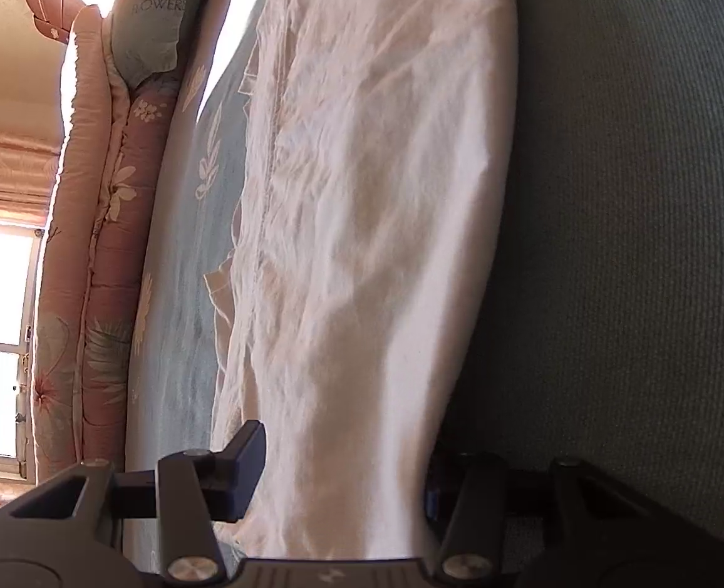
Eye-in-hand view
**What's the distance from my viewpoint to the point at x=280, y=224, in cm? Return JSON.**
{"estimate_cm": 24.6}

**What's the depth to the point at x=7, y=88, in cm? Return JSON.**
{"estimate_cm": 170.8}

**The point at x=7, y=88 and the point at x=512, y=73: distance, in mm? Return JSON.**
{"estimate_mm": 2643}

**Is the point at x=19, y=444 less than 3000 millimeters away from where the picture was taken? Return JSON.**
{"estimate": true}

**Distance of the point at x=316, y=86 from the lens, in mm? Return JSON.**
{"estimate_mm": 234}

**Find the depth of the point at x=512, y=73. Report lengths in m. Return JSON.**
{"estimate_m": 0.122}

